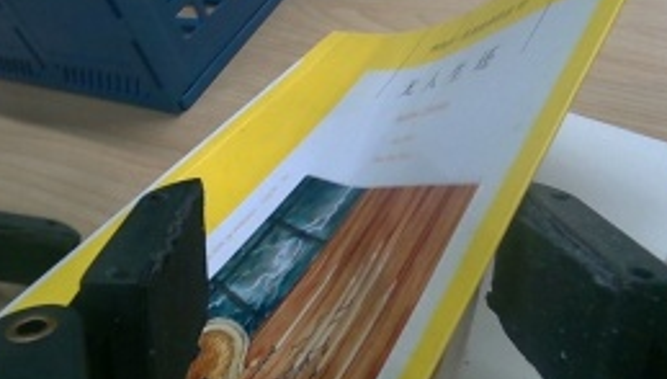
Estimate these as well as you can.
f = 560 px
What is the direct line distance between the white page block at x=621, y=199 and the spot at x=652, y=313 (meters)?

Around 0.094 meters

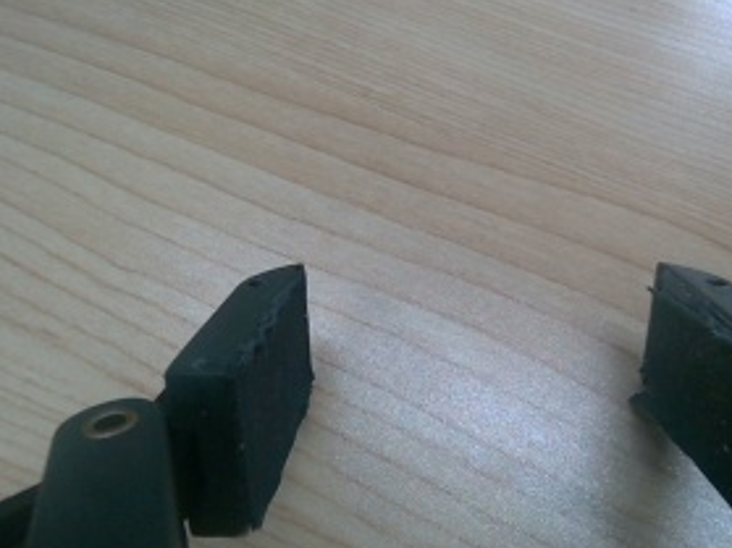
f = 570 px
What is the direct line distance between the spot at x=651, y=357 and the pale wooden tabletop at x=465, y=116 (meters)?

Around 0.077 meters

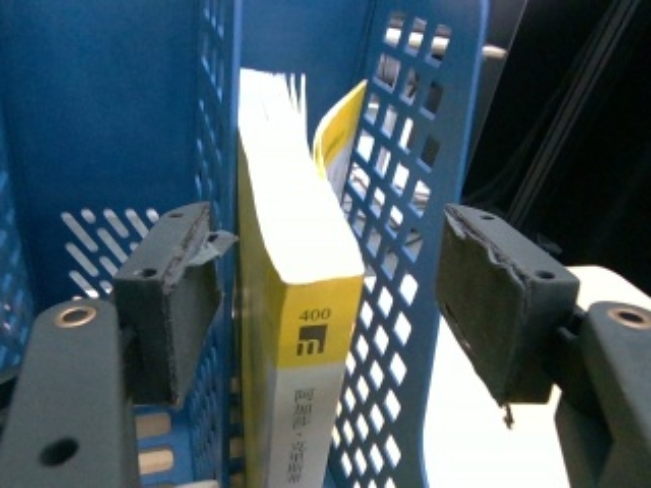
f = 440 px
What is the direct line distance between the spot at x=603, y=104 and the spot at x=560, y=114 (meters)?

Around 0.111 meters

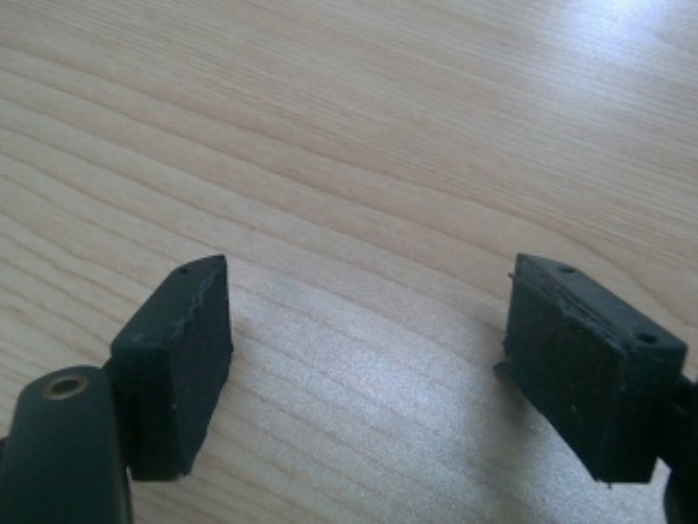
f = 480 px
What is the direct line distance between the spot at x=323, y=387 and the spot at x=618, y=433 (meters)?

Around 0.056 meters

